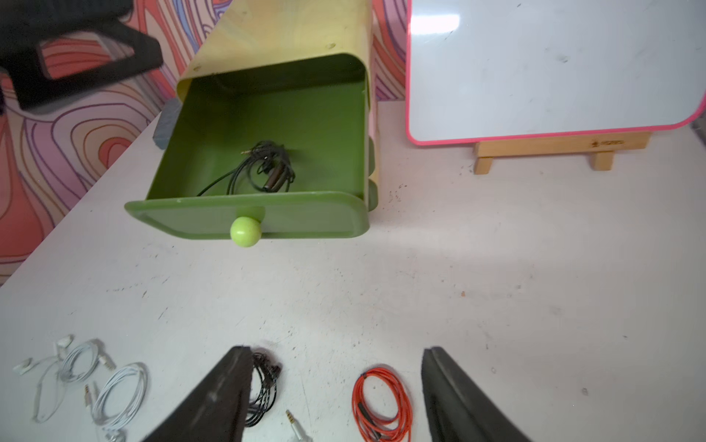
fingers to the green drawer at column 305, row 223 how far
Measure in millimeters. Leave out the unit.
Answer:
120
If we only count the gripper's forward direction, how far is the red coil at column 382, row 402 from the fingertips? Measure in millimeters. Leave out the unit.
Answer:
94
In the image from the wrist camera, what shift lines the gripper up on the red coil at column 382, row 402? Measure in millimeters.
Answer:
right: 43, down: 193
